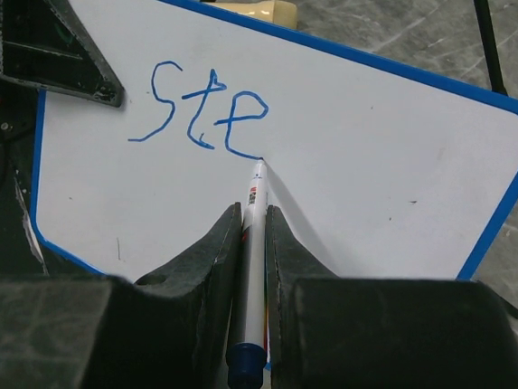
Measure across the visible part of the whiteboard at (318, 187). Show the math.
Real span ≈ 29.9 cm
Edge pixels: (39, 104), (492, 239)
Span in pixels = √((492 - 39)² + (239 - 104)²) = 473 px
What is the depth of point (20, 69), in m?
0.225
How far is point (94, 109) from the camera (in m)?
0.241
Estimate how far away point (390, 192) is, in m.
0.186
